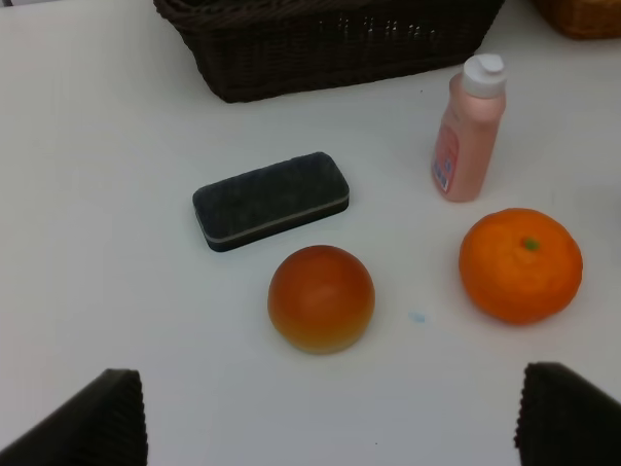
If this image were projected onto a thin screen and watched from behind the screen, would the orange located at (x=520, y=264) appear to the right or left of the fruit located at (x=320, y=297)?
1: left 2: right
1: left
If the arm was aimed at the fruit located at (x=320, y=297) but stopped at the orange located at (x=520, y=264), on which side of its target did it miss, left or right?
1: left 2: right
2: right
